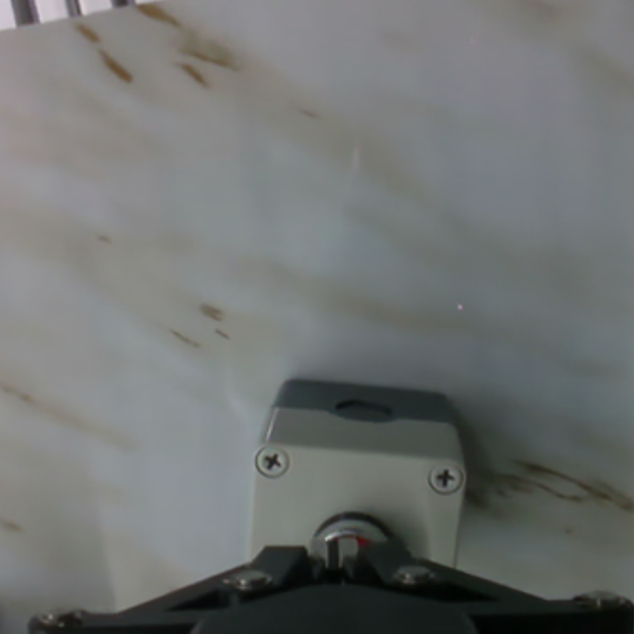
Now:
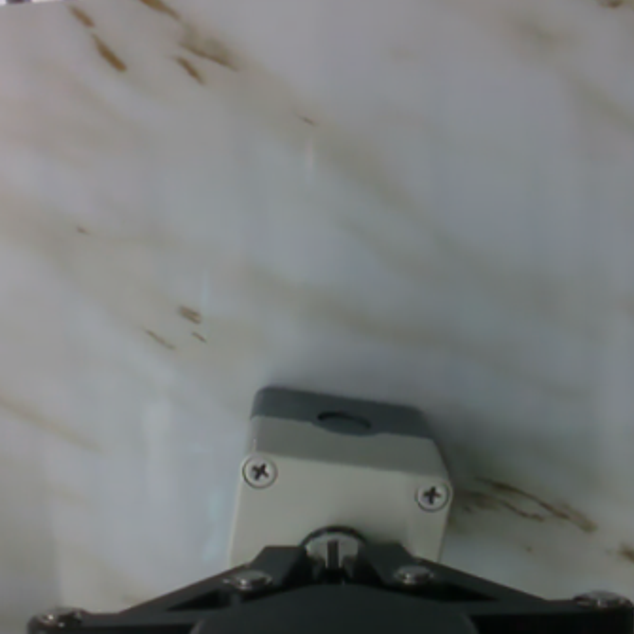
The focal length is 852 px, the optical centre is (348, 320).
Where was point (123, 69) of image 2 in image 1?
[130, 79]
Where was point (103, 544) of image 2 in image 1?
[145, 539]
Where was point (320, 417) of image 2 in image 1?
[339, 406]
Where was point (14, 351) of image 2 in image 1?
[48, 357]
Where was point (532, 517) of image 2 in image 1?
[568, 499]
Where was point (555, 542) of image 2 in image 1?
[594, 523]
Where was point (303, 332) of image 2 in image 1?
[322, 323]
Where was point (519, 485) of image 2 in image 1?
[552, 467]
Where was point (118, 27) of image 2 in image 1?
[122, 39]
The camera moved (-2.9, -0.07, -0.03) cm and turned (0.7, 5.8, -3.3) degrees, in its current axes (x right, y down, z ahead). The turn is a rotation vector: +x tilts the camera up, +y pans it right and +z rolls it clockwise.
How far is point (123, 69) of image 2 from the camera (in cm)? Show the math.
In image 1: (130, 79)
Lens distortion: small
With the camera's turn undone = (130, 79) rotated by (-0.7, -5.8, 3.3) degrees = (51, 68)
Parallax in x = 51 − 123 = -72 px
Pixels from centre = 51 − 348 = -297 px
Depth = (focal length × move right − pixels from centre × move ahead) / parallax = (852 × (-2.9) − (-297) × (-0.03)) / (-72) = (-2470.8 − 8.91) / (-72) = -2479.71 / (-72) = 34.4 cm
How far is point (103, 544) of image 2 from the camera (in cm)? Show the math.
In image 1: (145, 539)
Lens distortion: small
With the camera's turn undone = (145, 539) rotated by (-0.7, -5.8, 3.3) degrees = (37, 542)
Parallax in x = 37 − 103 = -66 px
Pixels from centre = 37 − 348 = -311 px
Depth = (focal length × move right − pixels from centre × move ahead) / parallax = (852 × (-2.9) − (-311) × (-0.03)) / (-66) = (-2470.8 − 9.33) / (-66) = -2480.13 / (-66) = 37.6 cm
